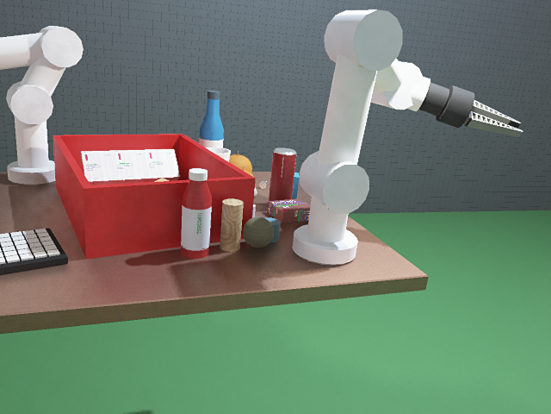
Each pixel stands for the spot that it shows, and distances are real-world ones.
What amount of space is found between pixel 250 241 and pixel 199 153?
1.041 feet

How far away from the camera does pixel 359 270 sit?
0.85 metres

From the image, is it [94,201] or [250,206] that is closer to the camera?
[94,201]

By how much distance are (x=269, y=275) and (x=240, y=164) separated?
0.50 metres

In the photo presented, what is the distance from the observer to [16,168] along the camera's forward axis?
110.8cm

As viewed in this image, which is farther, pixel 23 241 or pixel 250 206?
pixel 250 206

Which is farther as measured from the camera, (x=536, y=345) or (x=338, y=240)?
(x=536, y=345)

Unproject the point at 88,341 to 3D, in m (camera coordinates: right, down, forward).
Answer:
(-0.793, 0.571, 2.069)

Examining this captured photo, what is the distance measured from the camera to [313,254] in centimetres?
85.4

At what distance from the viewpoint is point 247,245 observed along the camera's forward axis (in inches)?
35.76

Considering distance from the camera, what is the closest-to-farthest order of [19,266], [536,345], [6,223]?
[19,266] < [6,223] < [536,345]

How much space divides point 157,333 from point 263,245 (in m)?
1.47

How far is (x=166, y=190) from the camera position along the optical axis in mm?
825

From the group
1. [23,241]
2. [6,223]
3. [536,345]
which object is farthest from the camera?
[536,345]

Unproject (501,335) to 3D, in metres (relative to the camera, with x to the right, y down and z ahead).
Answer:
(1.125, 0.636, 2.431)

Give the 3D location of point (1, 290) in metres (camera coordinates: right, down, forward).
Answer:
(-0.383, 0.116, 0.682)

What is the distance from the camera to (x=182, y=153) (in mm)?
1207

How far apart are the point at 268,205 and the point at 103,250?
392 millimetres

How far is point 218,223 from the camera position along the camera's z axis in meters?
0.90

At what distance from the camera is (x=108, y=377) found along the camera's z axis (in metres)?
1.87

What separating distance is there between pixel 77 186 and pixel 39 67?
422mm

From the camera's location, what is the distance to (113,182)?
105.9 cm

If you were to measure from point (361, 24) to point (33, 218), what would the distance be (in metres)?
0.69
